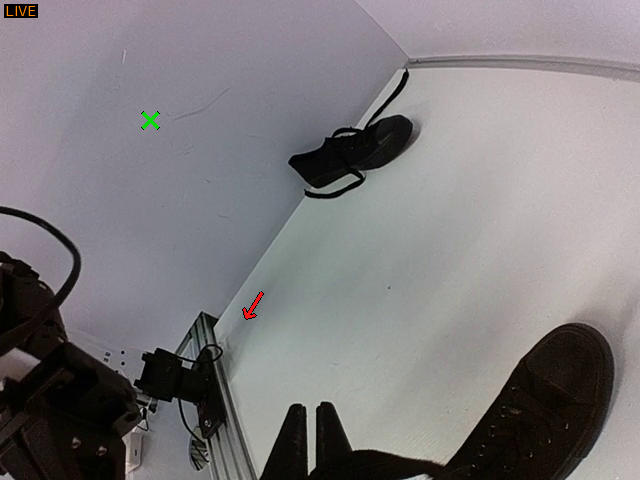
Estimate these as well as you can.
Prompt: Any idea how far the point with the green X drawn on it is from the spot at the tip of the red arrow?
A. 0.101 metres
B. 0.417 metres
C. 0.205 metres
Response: B

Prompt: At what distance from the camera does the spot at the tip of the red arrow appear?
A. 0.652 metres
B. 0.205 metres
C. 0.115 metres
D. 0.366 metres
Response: A

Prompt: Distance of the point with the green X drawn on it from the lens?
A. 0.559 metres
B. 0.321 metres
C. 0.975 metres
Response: A

